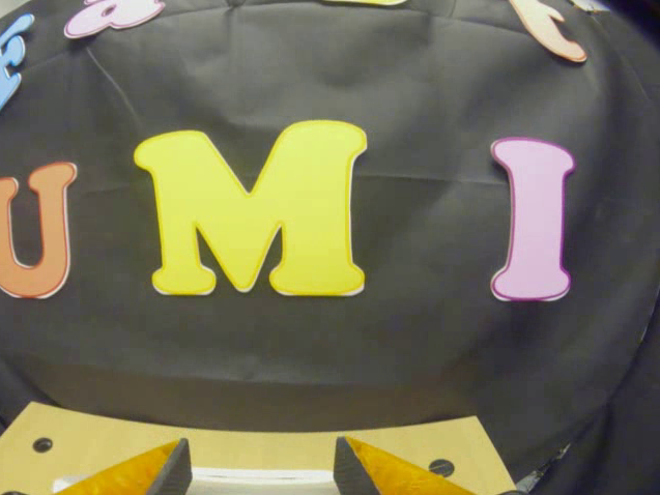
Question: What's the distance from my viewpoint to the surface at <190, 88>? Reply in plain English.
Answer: The depth of the surface at <190, 88> is 443 millimeters.

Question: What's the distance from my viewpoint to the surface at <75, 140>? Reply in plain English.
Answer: The depth of the surface at <75, 140> is 435 millimeters.

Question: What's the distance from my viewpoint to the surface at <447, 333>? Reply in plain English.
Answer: The depth of the surface at <447, 333> is 529 millimeters.

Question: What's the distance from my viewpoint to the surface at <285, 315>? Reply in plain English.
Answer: The depth of the surface at <285, 315> is 516 millimeters.

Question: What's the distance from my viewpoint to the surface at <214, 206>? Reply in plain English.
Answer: The depth of the surface at <214, 206> is 480 millimeters.

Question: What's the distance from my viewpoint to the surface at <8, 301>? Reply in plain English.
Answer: The depth of the surface at <8, 301> is 454 millimeters.

